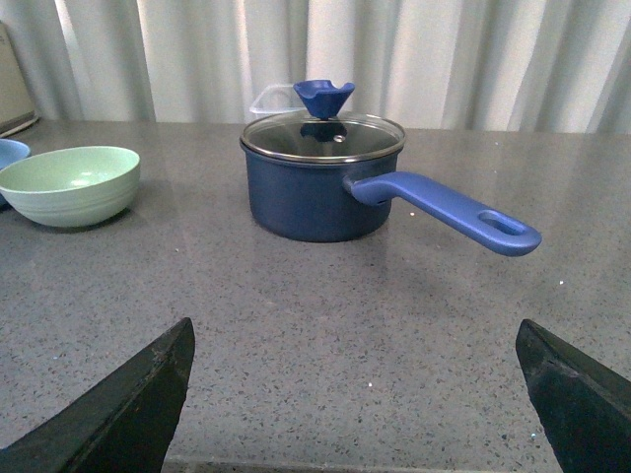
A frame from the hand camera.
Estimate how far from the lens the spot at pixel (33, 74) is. 771 millimetres.
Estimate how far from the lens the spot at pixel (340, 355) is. 269 millimetres.
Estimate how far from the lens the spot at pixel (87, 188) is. 373 millimetres.
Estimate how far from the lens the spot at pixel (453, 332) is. 289 millimetres.
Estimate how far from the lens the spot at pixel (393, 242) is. 395 millimetres.
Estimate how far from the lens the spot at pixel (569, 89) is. 744 millimetres.
